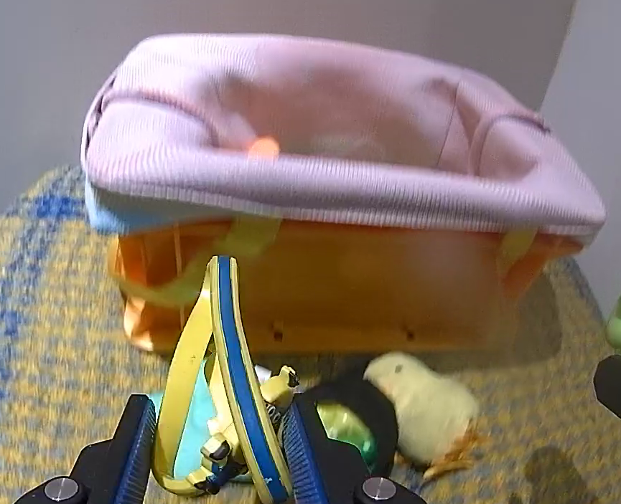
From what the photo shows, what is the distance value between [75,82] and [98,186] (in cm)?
29.3

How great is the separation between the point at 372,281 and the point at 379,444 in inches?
3.76

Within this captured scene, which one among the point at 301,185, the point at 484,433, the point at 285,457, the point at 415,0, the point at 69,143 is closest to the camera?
the point at 285,457

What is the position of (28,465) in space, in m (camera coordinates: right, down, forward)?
(-0.155, 0.120, 0.191)

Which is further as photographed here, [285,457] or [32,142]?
[32,142]

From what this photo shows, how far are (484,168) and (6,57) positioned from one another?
17.42 inches

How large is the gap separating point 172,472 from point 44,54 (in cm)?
41.9

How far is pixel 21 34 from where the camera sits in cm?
32.6

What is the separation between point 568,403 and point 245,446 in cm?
31.4

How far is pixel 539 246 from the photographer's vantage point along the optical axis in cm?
23.7

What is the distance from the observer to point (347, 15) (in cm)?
39.4

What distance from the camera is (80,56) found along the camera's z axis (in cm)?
36.2

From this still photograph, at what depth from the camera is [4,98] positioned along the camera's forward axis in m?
0.365

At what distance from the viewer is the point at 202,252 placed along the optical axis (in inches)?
8.30

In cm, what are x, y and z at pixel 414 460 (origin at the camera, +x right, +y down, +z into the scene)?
(6.5, 11.8, 23.4)

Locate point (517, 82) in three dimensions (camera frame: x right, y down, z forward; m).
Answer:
(0.262, -0.208, 0.474)

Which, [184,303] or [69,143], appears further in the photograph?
[69,143]

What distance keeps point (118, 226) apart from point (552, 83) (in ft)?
1.759

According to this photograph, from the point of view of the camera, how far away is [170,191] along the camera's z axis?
0.173 metres

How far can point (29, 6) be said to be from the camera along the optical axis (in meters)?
0.310

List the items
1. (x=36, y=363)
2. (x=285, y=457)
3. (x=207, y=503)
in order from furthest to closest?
(x=36, y=363)
(x=207, y=503)
(x=285, y=457)

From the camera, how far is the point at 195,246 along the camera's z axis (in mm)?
207

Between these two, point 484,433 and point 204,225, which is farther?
point 484,433
